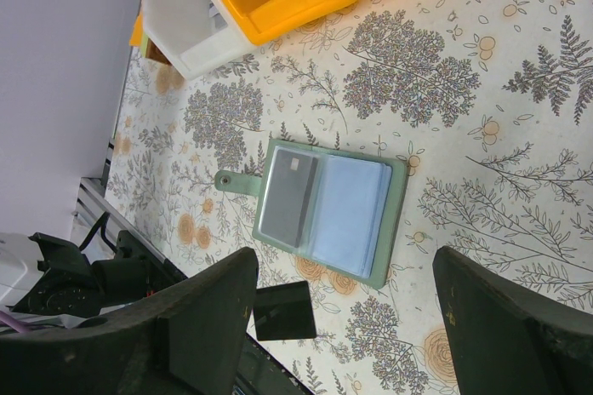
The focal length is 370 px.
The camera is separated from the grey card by 35 centimeters.
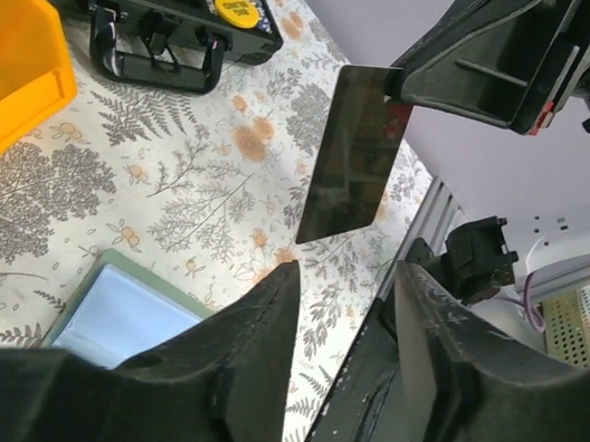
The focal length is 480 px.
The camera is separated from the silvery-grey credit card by 21 centimeters.
